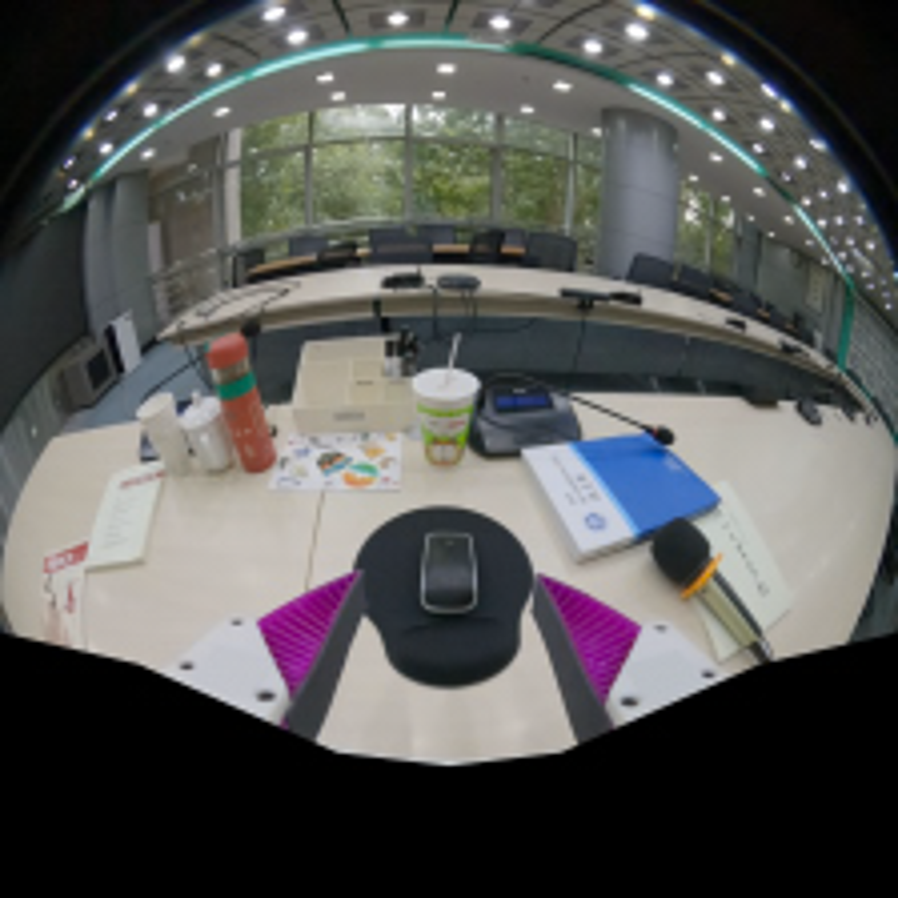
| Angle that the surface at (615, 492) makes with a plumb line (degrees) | 89 degrees |
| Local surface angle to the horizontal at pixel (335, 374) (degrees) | 29 degrees |
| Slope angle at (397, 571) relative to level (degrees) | 2 degrees |
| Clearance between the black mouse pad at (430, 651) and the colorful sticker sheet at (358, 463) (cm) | 6.7 cm |
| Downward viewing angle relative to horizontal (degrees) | 38 degrees |
